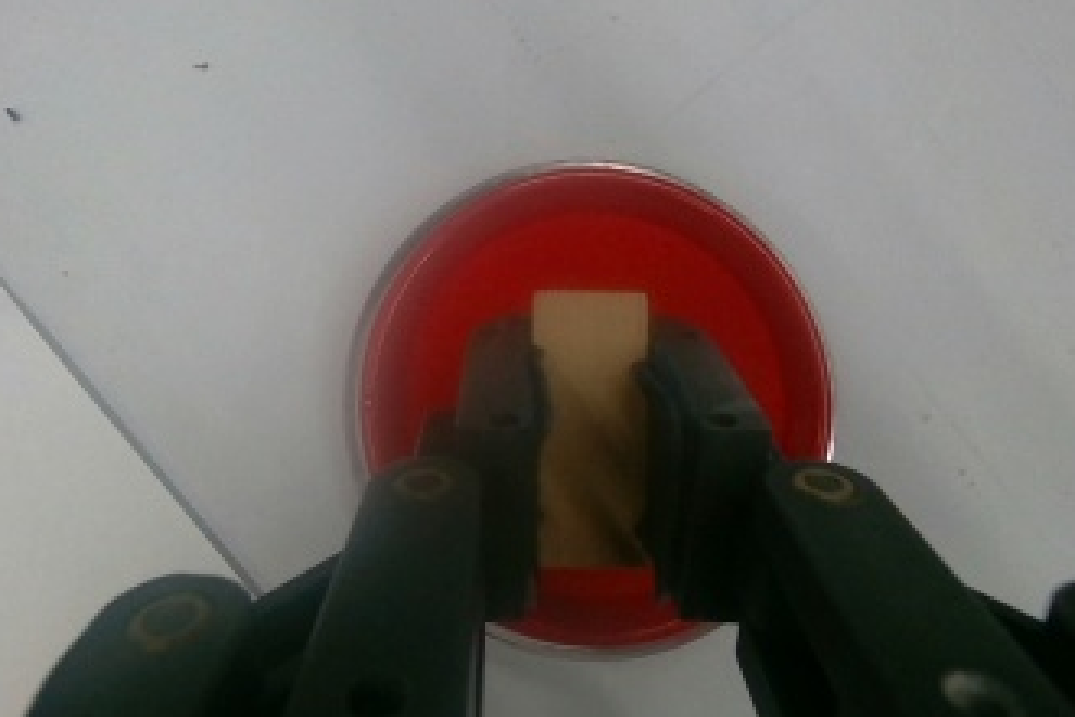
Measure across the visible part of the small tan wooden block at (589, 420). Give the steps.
Actual size ≈ 3.5 cm
Edges: (589, 294), (589, 565)
Size in pixels = 565 - 294 = 271 px
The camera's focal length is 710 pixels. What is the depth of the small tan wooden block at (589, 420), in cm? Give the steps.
Depth = focal length · actual size / size in pixels = 710 · 3.5 / 271 = 9.2 cm
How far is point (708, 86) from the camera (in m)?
0.14
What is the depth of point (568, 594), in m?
0.10
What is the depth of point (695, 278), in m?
0.12
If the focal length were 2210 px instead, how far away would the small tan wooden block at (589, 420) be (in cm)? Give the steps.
Depth = focal length · actual size / size in pixels = 2210 · 3.5 / 271 = 28.5 cm
